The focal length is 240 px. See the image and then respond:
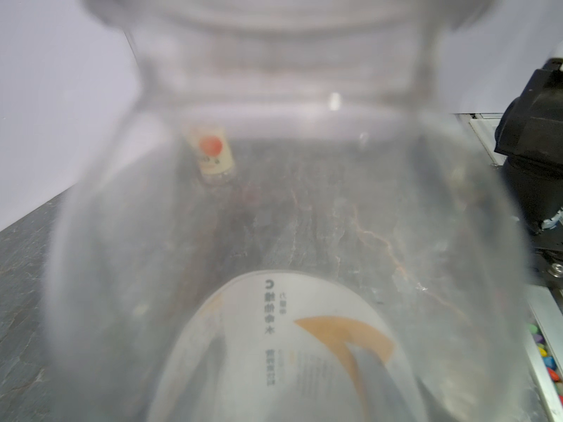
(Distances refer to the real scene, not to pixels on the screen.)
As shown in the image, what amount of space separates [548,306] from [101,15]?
905 millimetres

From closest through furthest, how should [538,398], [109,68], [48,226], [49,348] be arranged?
[538,398] → [49,348] → [48,226] → [109,68]

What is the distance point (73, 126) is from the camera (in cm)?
52.3

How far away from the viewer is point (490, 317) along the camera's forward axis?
0.655ft

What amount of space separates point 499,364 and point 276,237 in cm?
21.6

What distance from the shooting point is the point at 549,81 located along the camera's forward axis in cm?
19.1

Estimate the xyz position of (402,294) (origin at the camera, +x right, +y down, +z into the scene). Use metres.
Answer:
(0.107, 0.069, 0.210)

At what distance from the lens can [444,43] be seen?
44.9 centimetres

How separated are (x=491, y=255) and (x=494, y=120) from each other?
38.9 centimetres

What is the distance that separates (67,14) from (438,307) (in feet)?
2.627

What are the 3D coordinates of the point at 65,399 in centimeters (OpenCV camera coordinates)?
(-18.2, 14.9, 20.4)

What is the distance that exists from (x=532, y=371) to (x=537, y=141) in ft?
0.572

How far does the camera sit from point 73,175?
52.9 cm

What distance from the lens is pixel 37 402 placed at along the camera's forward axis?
20.8cm

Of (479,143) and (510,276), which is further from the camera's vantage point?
(479,143)

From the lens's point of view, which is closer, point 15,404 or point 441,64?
point 15,404

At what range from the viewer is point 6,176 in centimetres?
43.5

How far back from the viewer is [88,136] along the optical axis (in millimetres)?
552

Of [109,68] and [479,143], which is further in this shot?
[109,68]

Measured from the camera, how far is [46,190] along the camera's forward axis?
0.489 metres

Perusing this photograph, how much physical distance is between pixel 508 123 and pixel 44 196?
2.428 feet

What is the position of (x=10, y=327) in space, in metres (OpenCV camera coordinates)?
(-0.296, 0.119, 0.264)

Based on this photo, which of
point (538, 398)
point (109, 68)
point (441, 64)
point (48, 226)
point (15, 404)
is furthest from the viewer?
point (109, 68)
